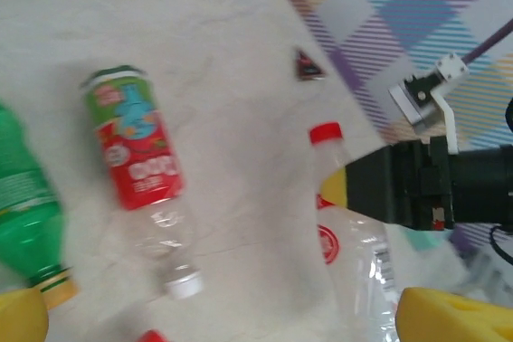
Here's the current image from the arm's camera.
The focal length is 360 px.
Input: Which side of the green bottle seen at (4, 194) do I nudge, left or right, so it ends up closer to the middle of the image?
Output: left
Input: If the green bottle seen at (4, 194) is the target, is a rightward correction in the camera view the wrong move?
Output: yes
